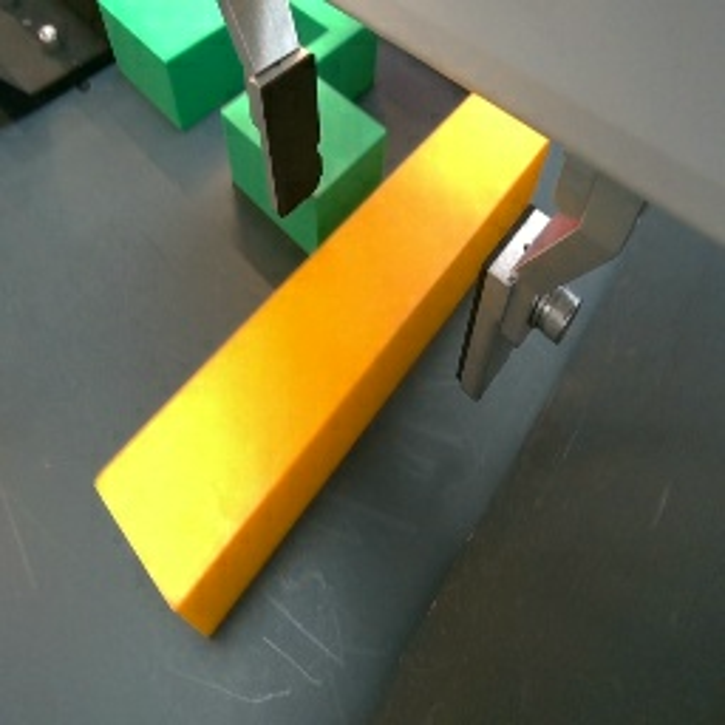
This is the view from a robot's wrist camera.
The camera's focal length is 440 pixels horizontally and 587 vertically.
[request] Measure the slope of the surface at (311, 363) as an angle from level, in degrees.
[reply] 1°
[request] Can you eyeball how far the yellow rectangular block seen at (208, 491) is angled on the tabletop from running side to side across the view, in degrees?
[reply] 48°
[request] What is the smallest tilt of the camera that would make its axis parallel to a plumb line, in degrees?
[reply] 32°
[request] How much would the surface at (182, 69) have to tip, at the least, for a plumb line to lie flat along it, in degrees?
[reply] 1°
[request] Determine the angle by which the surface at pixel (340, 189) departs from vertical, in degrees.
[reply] 2°
